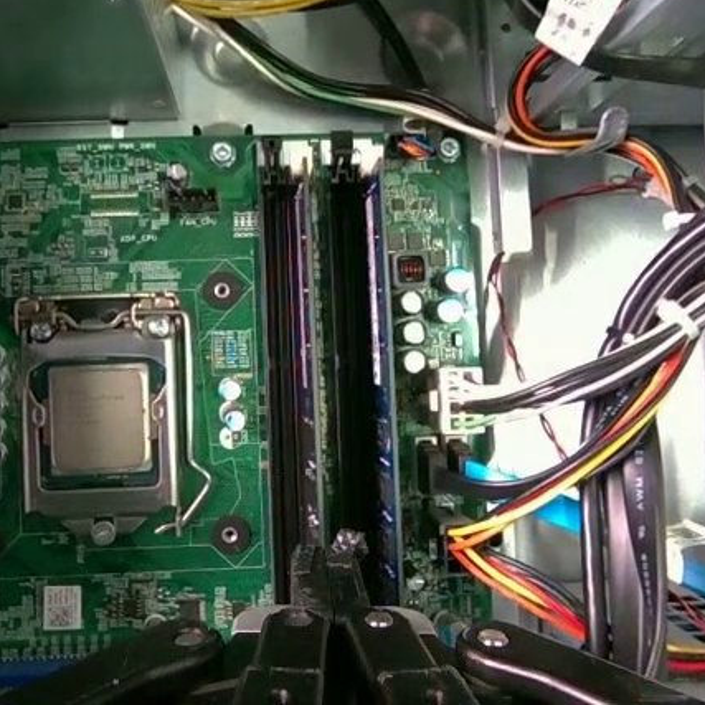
**Question:** Need depth of the processor socket from the camera. (in millimetres) Digits only.
**Answer:** 195

**Question:** I'd like to know the width of the processor socket. (in millimetres) Digits only.
**Answer:** 30

**Question:** Quick check: how far is the processor socket @ column 94, row 415 from the green motherboard @ column 56, row 227? (in millimetres) Digits only.
**Answer:** 60

